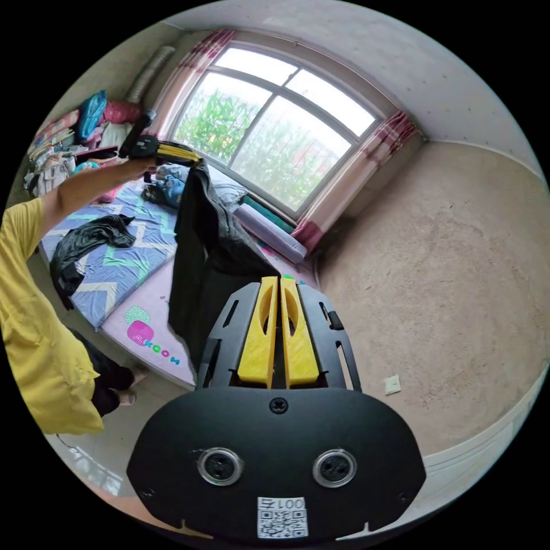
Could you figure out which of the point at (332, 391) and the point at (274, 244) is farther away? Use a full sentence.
Between the point at (332, 391) and the point at (274, 244), the object deeper in the scene is the point at (274, 244).
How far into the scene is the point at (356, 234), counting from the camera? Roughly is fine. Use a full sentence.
From the viewpoint of this photo, the point at (356, 234) is 1.7 meters away.
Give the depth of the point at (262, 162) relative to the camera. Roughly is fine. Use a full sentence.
Measured from the camera, the point at (262, 162) is 1.8 meters away.
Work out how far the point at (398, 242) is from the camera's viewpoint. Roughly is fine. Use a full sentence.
Looking through the camera, the point at (398, 242) is about 1.1 meters away.
